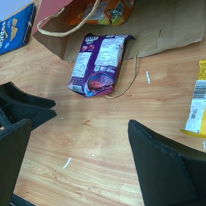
**Give me the side offset to the twisted loop handle located at [133, 79], measured from the fingertips. Use inches. Answer in a sentence.**
That's 3.9 inches right.

**What about the orange packet located at [106, 10], within 7 inches of the jaw tips? True or false?**
False.

**What's the approach distance from the fingertips to the twisted loop handle located at [133, 79] (inches)? Tell me briefly.**
Something like 6.5 inches.

